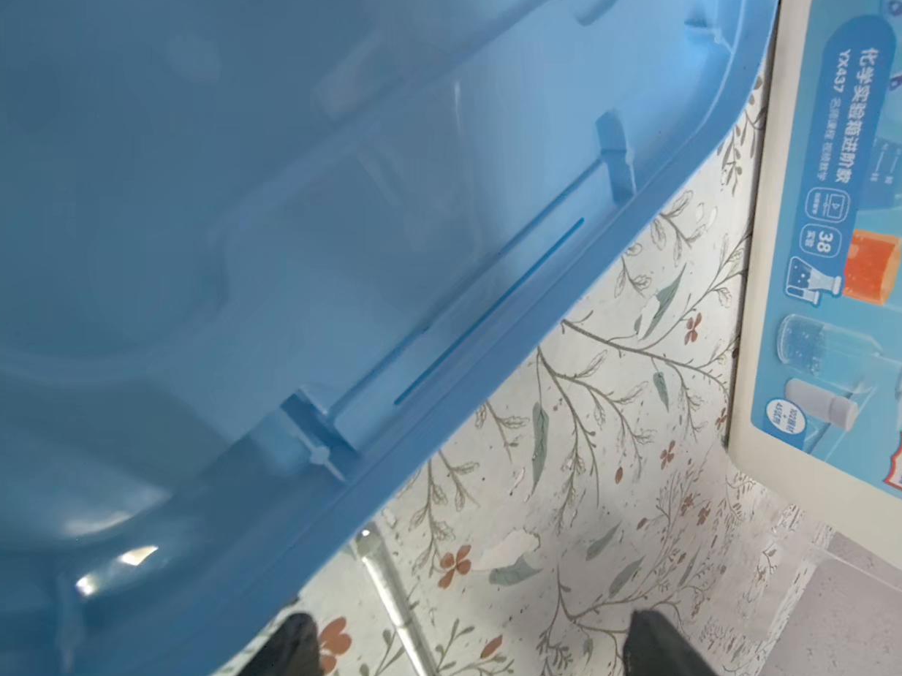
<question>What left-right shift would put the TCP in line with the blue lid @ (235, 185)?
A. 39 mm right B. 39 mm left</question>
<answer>B.</answer>
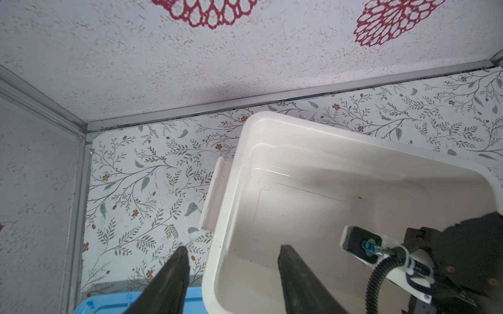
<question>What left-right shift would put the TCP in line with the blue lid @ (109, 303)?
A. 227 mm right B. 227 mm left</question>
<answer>B.</answer>
